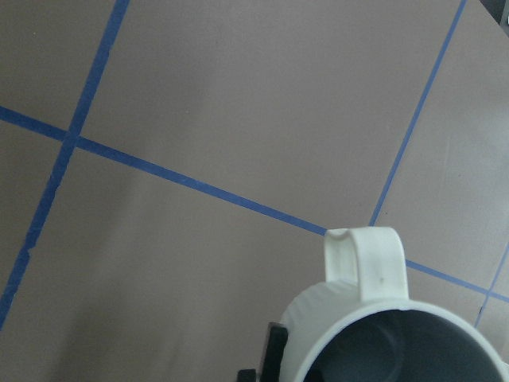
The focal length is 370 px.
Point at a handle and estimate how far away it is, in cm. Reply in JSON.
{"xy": [364, 256], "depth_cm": 15.4}
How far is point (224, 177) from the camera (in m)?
0.40
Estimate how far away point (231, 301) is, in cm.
43.2
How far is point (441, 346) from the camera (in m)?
0.19
